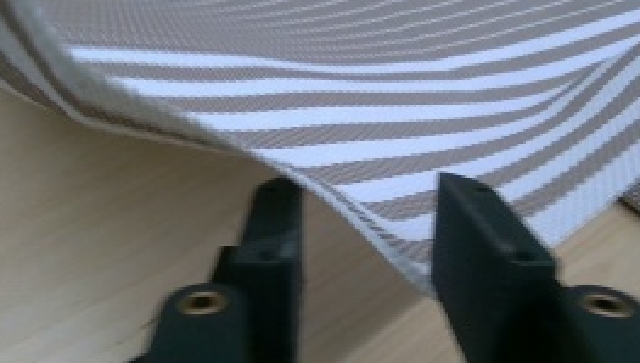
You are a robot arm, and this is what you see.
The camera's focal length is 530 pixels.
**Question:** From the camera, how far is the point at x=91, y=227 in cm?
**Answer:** 20.7 centimetres

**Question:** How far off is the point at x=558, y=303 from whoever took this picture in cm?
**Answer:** 7.1 centimetres

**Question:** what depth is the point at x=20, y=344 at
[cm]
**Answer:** 17.7 centimetres

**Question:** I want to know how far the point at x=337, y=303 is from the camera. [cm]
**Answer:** 19.3 centimetres

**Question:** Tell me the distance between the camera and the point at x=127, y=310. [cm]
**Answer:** 18.7 centimetres

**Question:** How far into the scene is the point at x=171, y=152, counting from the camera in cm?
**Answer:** 23.3 centimetres

